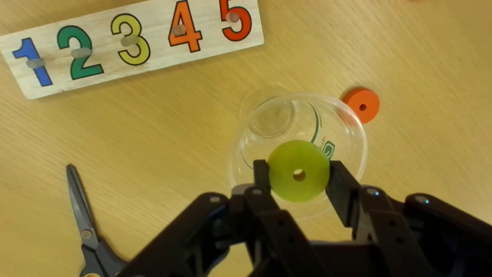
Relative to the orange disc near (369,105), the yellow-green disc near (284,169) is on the left in the image.
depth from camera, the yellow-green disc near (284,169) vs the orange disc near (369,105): closer
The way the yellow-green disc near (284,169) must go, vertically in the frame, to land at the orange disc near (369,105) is up.
